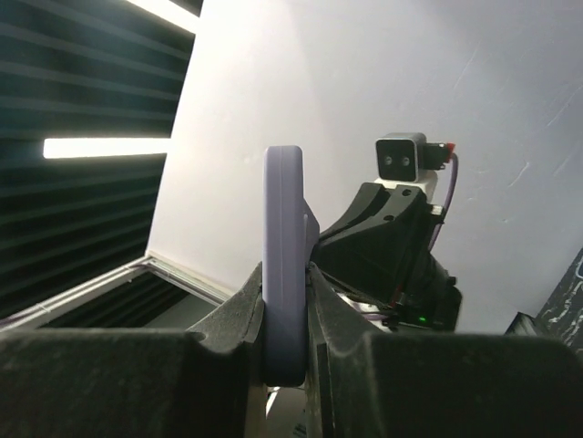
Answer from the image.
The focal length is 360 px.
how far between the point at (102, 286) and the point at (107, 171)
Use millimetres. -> about 1876 mm
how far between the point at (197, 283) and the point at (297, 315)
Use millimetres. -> about 953 mm
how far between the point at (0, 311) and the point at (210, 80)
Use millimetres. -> about 2151 mm
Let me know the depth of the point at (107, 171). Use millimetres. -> about 2472 mm
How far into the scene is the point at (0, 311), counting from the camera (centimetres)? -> about 210.4 cm
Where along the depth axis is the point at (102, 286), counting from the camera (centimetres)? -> about 86.5 cm
